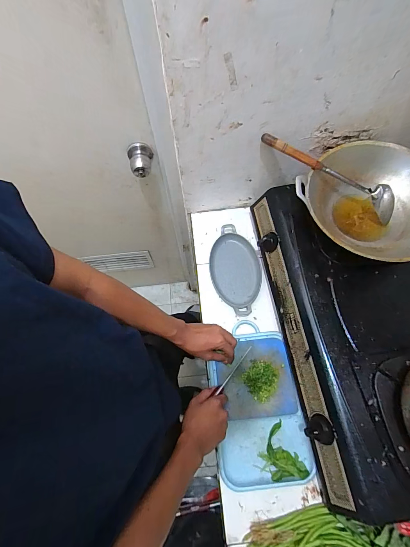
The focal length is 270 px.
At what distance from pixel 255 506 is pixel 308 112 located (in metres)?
0.80

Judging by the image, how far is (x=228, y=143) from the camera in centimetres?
59.8

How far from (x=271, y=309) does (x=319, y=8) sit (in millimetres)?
585

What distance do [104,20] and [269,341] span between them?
69.7 centimetres

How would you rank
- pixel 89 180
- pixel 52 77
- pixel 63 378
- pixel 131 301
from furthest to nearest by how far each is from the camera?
1. pixel 89 180
2. pixel 52 77
3. pixel 131 301
4. pixel 63 378

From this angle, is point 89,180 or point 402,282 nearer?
point 402,282

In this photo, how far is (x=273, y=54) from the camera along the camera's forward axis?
1.458ft

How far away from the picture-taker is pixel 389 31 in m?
0.43

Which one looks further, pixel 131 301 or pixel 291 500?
pixel 291 500

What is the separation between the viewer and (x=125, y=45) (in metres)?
0.47

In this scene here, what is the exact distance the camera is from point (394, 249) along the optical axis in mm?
572

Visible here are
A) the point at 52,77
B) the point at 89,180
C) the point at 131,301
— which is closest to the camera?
the point at 131,301

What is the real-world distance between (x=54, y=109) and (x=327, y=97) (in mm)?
569

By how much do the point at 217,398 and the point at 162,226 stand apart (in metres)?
0.67

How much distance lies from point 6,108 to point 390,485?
1.02m

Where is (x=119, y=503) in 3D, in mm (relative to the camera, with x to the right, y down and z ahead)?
(-104, 281, 340)

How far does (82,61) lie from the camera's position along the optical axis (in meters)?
0.49

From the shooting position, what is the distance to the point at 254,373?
619mm

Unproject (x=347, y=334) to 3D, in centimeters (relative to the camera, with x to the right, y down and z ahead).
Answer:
(29.5, 12.5, 57.2)

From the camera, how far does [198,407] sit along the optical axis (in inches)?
21.77

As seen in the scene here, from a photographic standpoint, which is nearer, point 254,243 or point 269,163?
point 269,163

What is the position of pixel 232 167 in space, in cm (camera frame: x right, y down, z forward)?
(6.7, -26.3, 67.2)

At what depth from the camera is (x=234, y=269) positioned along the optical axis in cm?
75.6
